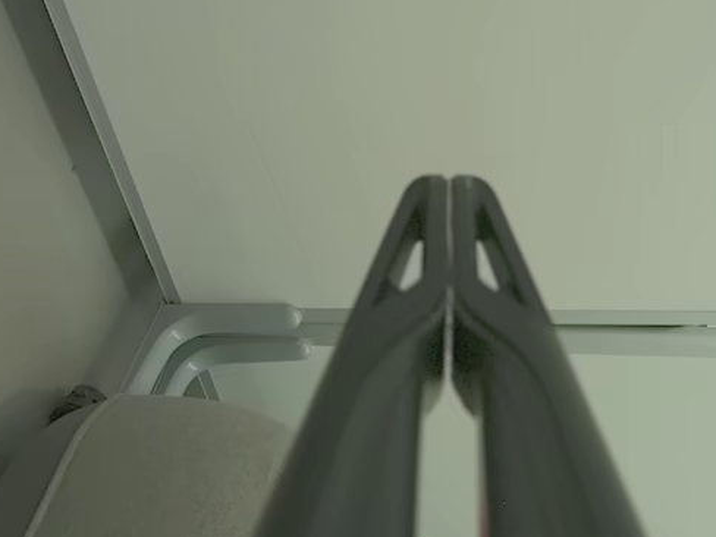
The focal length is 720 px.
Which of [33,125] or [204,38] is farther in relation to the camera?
[33,125]

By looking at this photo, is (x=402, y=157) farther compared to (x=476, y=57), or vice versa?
(x=402, y=157)

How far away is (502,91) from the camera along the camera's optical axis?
0.66 meters

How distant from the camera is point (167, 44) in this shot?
695 mm

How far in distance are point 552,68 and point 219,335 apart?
56.0 centimetres

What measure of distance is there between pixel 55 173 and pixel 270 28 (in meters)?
0.32

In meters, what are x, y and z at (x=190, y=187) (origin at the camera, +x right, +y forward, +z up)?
(-0.186, 0.816, 0.093)

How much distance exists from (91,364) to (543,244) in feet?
1.80

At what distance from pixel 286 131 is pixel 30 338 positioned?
0.34 metres

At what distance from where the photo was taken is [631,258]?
2.498 ft

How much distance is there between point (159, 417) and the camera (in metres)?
0.74

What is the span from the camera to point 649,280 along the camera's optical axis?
778mm

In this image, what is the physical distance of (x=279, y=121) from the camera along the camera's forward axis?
0.74 metres

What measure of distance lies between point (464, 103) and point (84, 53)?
382 millimetres

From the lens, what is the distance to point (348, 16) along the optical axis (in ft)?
2.11

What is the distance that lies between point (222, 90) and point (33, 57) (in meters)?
0.21

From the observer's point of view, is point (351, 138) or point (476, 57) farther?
point (351, 138)

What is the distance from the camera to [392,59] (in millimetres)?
665

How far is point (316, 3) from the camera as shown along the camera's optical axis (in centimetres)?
64.0

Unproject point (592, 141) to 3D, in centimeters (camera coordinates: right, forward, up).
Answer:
(22.9, 67.6, 12.4)

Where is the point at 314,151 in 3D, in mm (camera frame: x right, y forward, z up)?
(-45, 755, 124)
